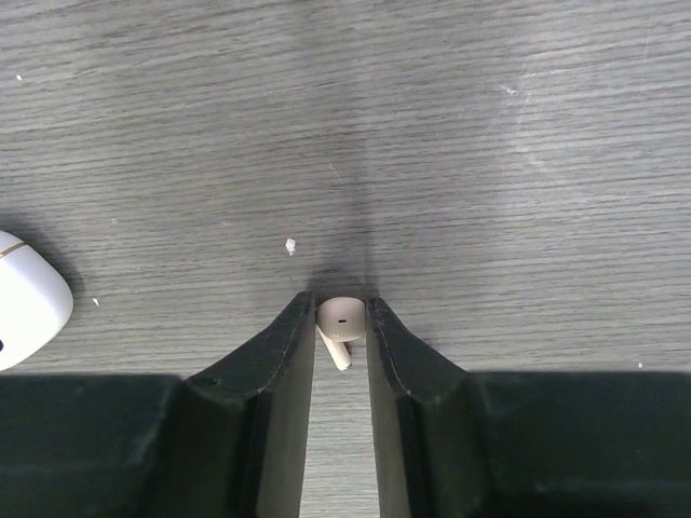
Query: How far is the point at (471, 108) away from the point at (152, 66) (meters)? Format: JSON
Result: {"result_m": 0.093}
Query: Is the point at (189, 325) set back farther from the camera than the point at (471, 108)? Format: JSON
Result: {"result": true}
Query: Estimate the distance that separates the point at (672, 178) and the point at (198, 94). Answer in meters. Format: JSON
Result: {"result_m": 0.143}
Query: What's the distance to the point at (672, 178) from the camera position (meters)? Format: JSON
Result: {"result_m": 0.125}
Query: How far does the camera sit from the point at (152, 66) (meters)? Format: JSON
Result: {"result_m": 0.122}
